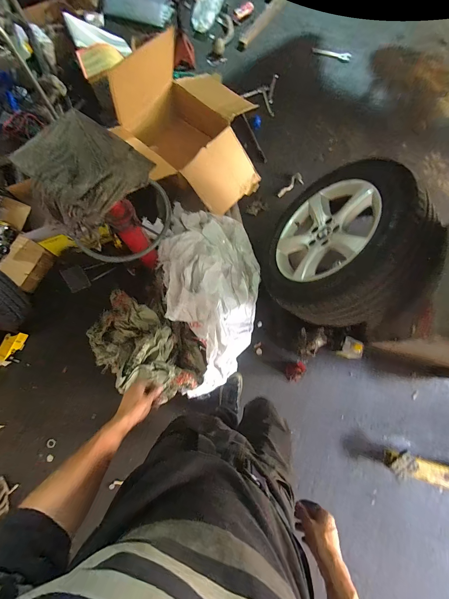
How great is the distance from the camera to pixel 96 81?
1781 mm

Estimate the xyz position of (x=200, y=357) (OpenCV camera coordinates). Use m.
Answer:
(-0.117, 0.285, 1.273)

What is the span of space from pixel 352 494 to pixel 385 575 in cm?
41.2

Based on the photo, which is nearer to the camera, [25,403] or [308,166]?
[25,403]

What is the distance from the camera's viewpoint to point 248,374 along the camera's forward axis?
1.434 metres

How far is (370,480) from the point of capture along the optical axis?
1.304 m

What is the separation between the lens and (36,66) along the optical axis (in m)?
1.351

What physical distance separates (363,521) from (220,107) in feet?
7.902

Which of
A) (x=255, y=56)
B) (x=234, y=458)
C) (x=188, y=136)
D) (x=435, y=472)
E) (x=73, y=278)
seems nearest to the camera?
(x=234, y=458)

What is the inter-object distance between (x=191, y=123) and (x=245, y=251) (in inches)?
35.46

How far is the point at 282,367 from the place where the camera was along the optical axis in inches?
55.30

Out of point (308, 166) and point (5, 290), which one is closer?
point (5, 290)

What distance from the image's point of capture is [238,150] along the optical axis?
1573 millimetres

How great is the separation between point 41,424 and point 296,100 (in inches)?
106.48

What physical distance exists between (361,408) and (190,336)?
0.978 meters

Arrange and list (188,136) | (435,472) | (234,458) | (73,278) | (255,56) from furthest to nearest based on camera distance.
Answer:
1. (255,56)
2. (188,136)
3. (435,472)
4. (73,278)
5. (234,458)

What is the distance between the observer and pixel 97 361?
1.268 meters

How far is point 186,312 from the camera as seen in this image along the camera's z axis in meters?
1.236

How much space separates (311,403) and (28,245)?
163.5 cm

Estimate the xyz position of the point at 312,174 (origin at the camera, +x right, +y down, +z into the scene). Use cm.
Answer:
(58.1, -82.1, 169.7)

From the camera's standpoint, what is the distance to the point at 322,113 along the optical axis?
1.879m

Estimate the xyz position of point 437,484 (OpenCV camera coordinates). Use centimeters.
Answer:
(106.0, 92.1, 128.5)

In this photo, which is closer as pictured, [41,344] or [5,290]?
[5,290]
